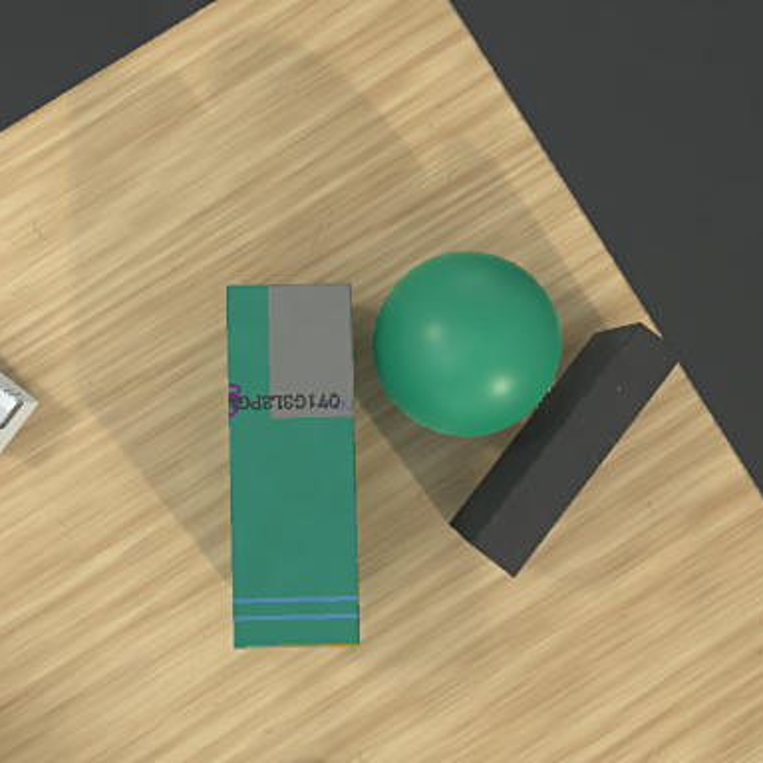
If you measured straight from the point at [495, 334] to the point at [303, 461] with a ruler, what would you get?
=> approx. 7.6 cm
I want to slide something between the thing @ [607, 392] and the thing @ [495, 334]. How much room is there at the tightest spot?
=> approx. 0.9 cm
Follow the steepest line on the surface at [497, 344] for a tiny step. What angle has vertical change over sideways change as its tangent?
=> approx. 9°
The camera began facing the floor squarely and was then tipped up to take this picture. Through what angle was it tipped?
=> approx. 5°
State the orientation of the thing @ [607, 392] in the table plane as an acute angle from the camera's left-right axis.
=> approx. 52°
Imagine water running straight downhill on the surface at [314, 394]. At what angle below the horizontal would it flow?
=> approx. 0°
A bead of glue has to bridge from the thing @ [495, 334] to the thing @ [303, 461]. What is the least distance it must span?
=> approx. 0.8 cm
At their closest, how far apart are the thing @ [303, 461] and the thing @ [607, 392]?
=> approx. 3.9 cm
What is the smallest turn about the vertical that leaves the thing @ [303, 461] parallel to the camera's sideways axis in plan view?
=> approx. 89°
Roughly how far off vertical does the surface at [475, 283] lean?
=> approx. 56°
